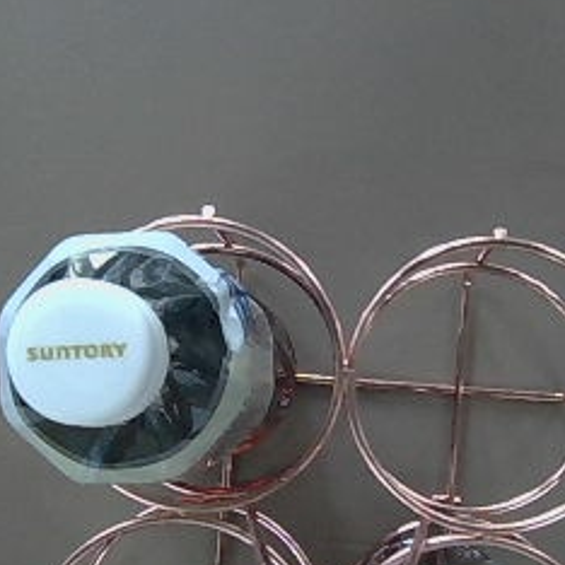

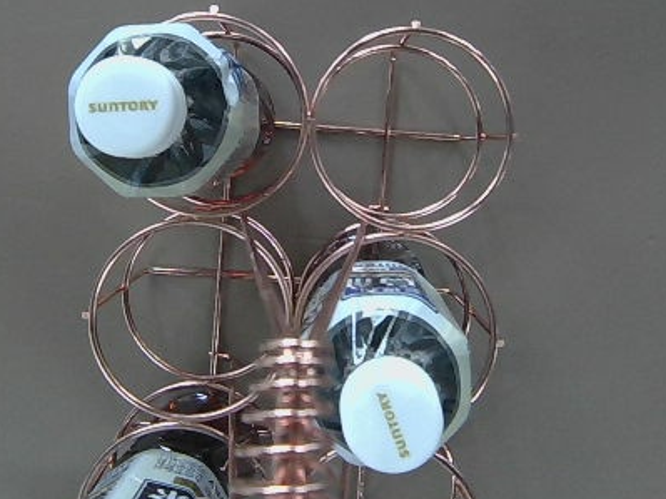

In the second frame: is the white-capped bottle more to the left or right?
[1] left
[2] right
1
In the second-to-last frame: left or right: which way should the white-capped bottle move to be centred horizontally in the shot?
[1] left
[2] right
2
